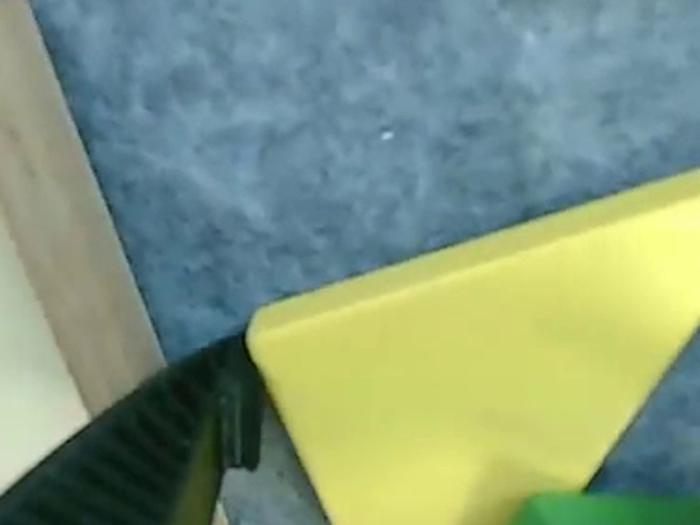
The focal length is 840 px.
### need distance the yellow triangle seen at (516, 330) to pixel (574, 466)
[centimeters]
~2.3 centimetres

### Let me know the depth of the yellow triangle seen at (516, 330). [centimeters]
~10.3 centimetres

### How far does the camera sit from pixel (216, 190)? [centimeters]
~10.8 centimetres

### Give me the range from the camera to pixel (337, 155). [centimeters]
~10.6 centimetres

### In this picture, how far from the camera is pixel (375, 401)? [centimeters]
~10.9 centimetres

